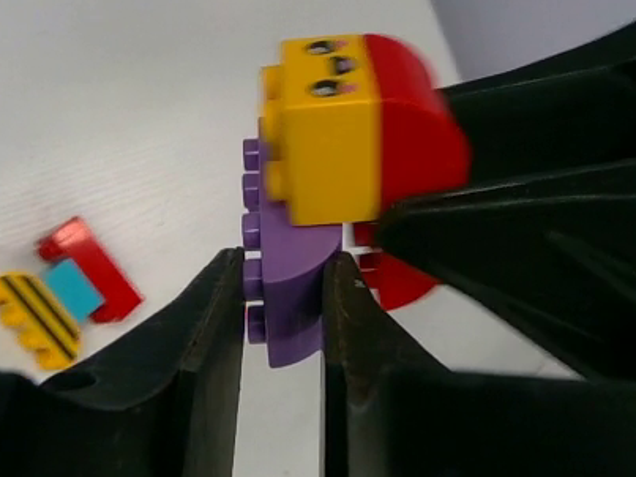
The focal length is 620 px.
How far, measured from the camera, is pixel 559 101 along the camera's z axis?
0.159 m

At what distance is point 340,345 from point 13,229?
1.027ft

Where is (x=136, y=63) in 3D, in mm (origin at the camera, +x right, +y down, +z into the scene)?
(-125, -120, 412)

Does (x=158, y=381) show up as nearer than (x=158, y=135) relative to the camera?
Yes

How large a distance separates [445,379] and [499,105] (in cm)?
13.6

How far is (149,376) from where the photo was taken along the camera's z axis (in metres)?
0.077

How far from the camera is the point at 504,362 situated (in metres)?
0.624

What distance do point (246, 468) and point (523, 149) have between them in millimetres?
328

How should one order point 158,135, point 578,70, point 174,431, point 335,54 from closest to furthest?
1. point 174,431
2. point 335,54
3. point 578,70
4. point 158,135

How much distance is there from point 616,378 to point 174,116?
0.345 m

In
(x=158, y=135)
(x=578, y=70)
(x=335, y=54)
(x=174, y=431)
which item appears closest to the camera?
(x=174, y=431)

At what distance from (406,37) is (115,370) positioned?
586mm

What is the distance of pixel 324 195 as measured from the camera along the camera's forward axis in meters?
0.133

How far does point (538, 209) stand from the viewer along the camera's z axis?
0.130 meters

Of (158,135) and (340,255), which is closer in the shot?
(340,255)

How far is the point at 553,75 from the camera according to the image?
15.7 centimetres

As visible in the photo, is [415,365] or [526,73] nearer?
[415,365]

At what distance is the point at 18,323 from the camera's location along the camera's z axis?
1.049 ft

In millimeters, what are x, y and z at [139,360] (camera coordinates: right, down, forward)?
(-24, 16, 83)

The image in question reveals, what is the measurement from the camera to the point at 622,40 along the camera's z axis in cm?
16.1

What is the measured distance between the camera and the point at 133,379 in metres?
0.075

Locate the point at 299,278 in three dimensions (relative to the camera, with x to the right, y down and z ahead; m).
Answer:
(-0.004, 0.008, 0.131)

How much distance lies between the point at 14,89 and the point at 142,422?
0.363m
